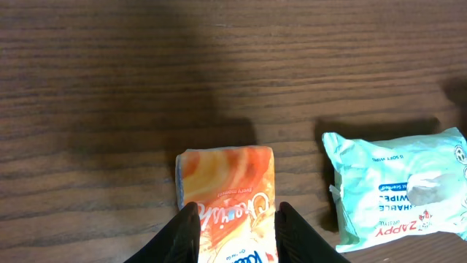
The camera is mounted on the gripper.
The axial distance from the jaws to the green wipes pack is 4.4cm.
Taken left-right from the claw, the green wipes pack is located 10.3cm to the right.
